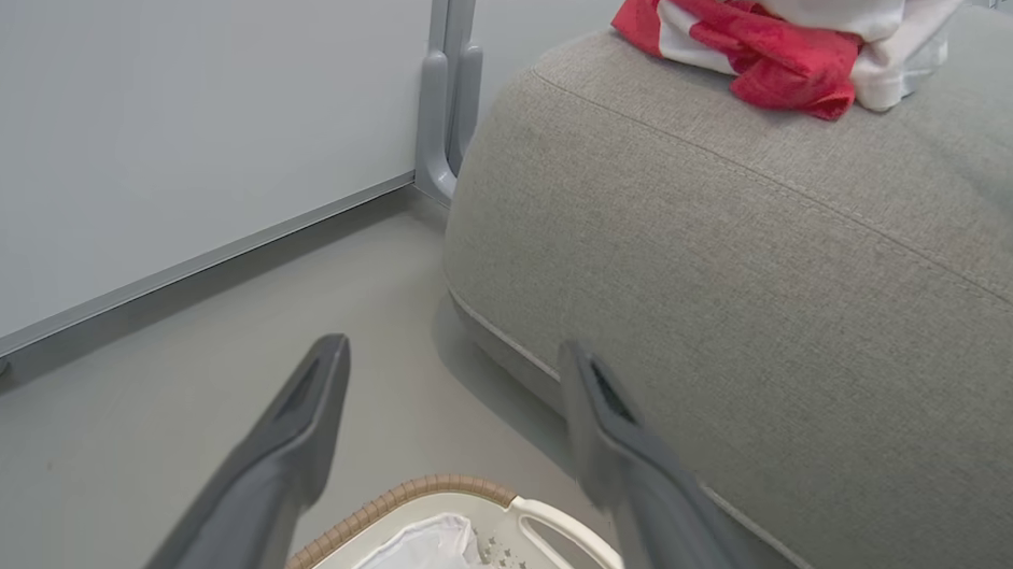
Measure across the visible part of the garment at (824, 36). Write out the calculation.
Physical span ≈ 20.5 cm
Endpoints: (624, 36), (943, 36)
Apparent span = 943 − 624 = 319 px
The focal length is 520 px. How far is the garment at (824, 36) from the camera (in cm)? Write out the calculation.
Depth = focal length × physical span ÷ apparent span = 520 × 20.5 ÷ 319 = 33.4 cm
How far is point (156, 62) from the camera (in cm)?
43.9
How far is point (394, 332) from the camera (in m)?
0.632
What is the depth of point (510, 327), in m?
0.474
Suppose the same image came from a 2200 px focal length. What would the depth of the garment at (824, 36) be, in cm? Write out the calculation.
Depth = focal length × physical span ÷ apparent span = 2200 × 20.5 ÷ 319 = 141.4 cm
